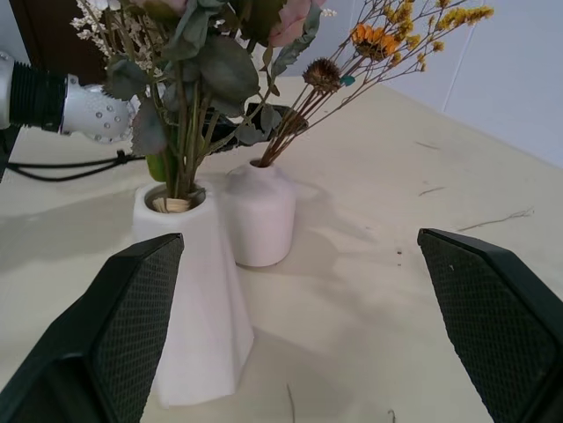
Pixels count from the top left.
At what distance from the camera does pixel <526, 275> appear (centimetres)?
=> Around 6.9 centimetres
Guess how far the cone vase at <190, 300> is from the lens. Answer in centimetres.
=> Around 18.1 centimetres
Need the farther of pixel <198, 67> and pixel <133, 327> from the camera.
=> Pixel <198, 67>
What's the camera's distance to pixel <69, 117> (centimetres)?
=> Around 31.7 centimetres
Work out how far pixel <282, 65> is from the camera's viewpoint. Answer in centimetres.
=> Around 14.4 centimetres
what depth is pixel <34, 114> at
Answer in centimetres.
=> Around 30.3 centimetres
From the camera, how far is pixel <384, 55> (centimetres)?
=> Around 20.6 centimetres
